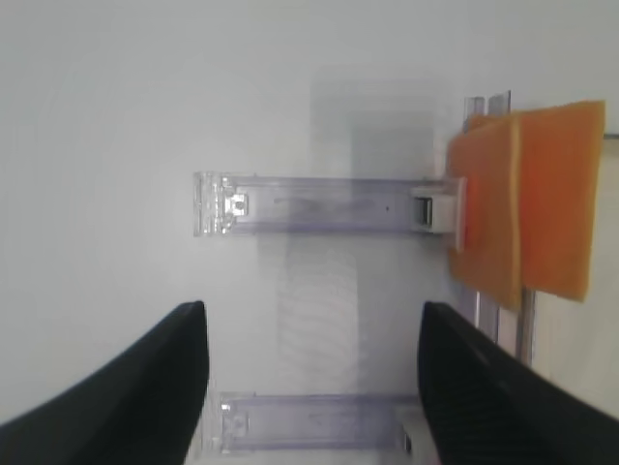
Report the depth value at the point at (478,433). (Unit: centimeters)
The estimated depth of the point at (478,433) from the camera is 8.3 centimeters.
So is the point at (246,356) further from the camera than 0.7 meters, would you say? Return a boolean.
False
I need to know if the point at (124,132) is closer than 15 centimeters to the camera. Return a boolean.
False
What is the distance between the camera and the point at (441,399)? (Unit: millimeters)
Relative to the camera, the point at (441,399) sits at a depth of 102 millimeters.
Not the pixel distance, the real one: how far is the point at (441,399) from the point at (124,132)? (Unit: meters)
The point at (441,399) and the point at (124,132) sit about 0.253 meters from each other.
